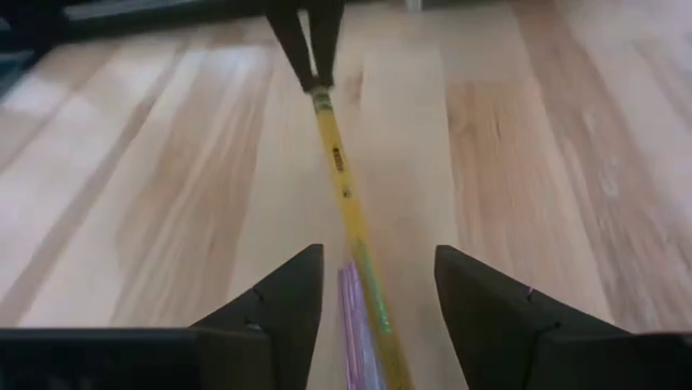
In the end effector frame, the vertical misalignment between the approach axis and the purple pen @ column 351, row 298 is 2 cm down.
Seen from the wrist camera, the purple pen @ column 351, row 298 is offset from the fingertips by 1 cm left.
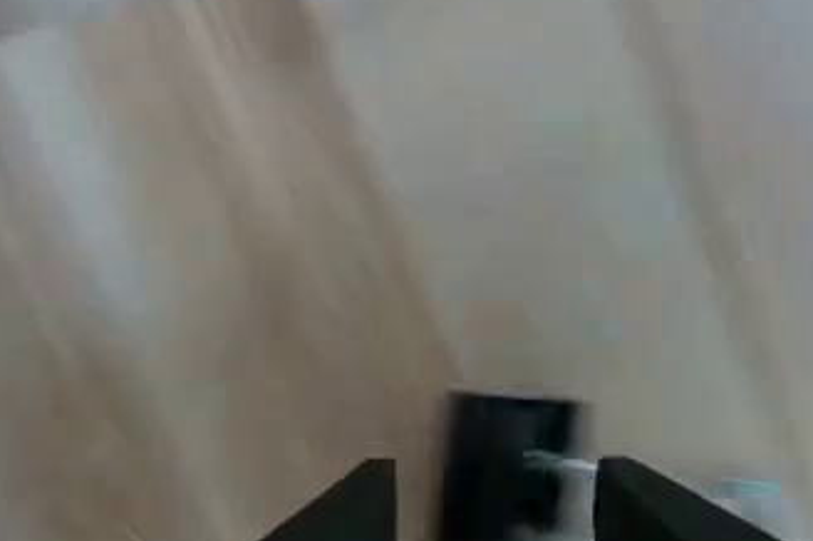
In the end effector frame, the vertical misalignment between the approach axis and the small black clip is 1 cm down.
